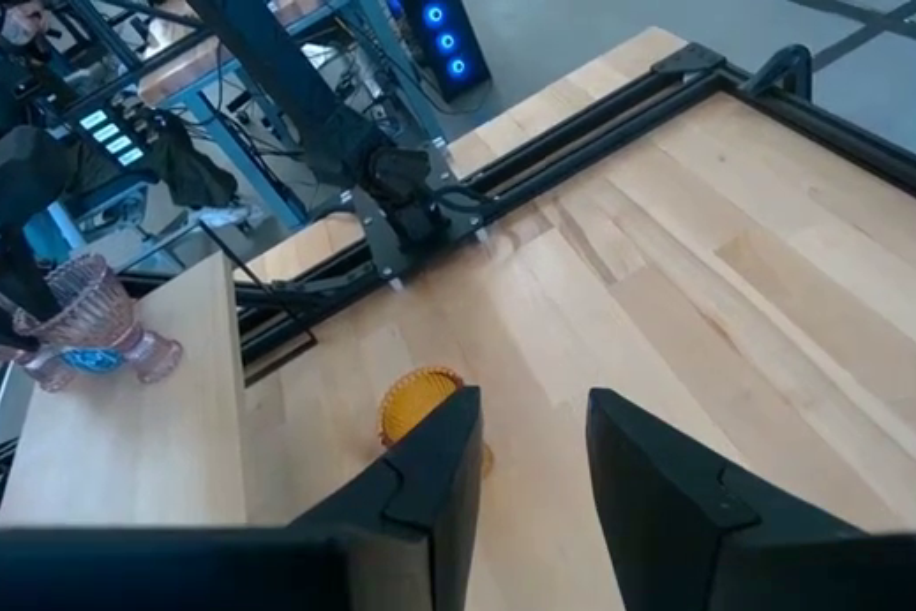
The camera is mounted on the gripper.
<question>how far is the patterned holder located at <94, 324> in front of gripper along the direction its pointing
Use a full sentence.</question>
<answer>Looking down the gripper's axis, the fingertips are behind the patterned holder located at <94, 324> by 29 cm.</answer>
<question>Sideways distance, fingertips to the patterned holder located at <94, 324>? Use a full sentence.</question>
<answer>The arm's lateral step to align the jaws with the patterned holder located at <94, 324> is 30 cm to the left.</answer>
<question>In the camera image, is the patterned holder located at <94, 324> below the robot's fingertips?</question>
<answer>No.</answer>
